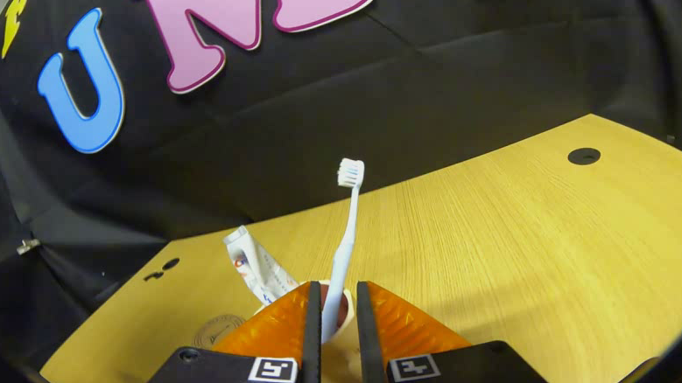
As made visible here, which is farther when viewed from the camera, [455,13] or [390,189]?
[390,189]

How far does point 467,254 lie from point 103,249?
3.211ft

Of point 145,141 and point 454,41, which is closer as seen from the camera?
point 454,41

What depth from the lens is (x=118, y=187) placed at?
0.537 metres

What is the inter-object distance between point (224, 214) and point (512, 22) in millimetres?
693

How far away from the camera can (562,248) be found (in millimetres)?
201

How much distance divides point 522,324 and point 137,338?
1.778 ft

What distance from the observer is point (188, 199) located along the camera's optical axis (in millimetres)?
561

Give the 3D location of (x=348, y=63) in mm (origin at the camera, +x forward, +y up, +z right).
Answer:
(362, 207, 11)

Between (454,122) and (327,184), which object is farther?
(327,184)

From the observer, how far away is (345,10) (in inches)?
12.21

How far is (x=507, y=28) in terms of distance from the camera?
29.4cm

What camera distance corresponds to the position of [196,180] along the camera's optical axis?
0.520m

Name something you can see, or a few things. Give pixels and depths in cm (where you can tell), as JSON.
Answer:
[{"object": "toothpaste", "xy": [261, 268]}, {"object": "cup", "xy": [338, 364]}, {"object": "toothbrush", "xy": [341, 271]}, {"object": "coaster", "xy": [217, 330], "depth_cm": 30.8}]

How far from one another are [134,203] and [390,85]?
66.8 centimetres

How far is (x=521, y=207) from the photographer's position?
0.936ft

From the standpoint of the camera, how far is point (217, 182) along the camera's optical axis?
522 mm

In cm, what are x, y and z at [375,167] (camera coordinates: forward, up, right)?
(47.4, 4.6, 5.9)
